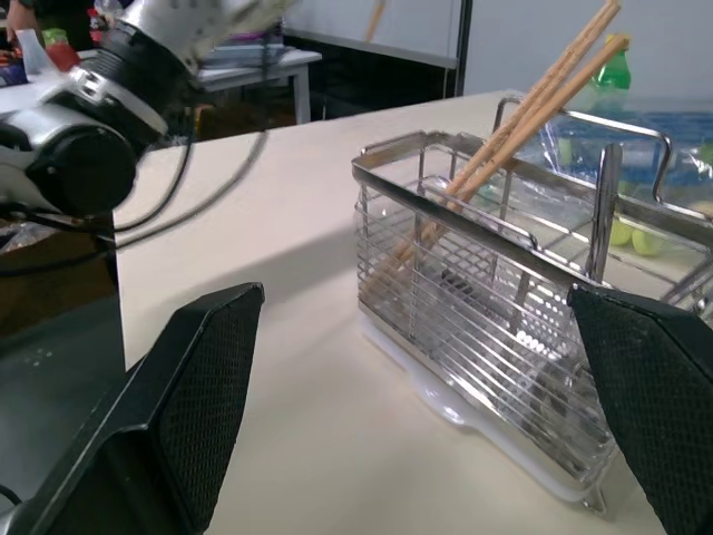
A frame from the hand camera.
Report the depth value at the spot at pixel (135,112).
Options: 0.411 meters | 0.276 meters
Answer: 0.276 meters
Report the depth value at the spot at pixel (371,156).
Options: 0.136 meters | 0.290 meters
Answer: 0.290 meters
Report the depth value at the spot at pixel (523,245).
Options: 0.190 meters | 0.071 meters | 0.116 meters | 0.310 meters
Answer: 0.190 meters
Report the depth value at the spot at pixel (318,315).
Options: 0.377 meters | 0.219 meters
Answer: 0.377 meters
Report the depth value at the spot at pixel (115,205).
Options: 0.272 meters | 0.178 meters | 0.415 meters | 0.117 meters
Answer: 0.272 meters
